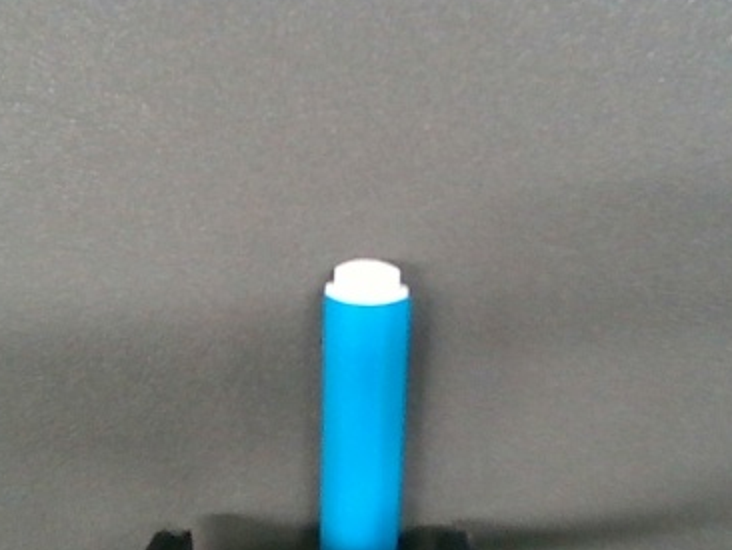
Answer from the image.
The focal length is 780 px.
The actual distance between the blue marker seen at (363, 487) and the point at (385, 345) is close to 3 centimetres.
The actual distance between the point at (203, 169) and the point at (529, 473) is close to 9 centimetres.
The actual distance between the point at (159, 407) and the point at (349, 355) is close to 4 centimetres.
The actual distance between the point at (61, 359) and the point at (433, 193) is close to 8 centimetres.
